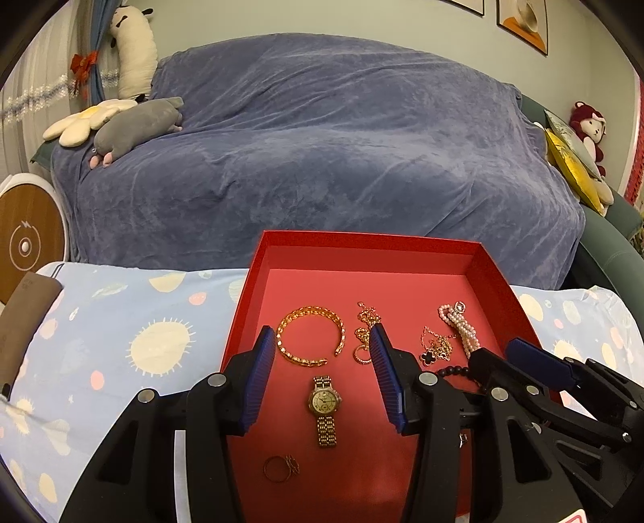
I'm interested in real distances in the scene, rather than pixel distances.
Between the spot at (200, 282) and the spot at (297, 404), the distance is 0.16 meters.
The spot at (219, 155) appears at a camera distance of 0.60 meters.
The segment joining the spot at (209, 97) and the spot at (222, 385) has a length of 1.27 meters.
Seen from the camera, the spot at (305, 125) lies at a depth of 0.80 meters.
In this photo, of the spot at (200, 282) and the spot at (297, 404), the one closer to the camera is the spot at (297, 404).
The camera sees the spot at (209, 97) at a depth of 0.87 meters.
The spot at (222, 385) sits 0.07 meters from the camera.
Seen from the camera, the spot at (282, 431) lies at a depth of 0.14 meters.
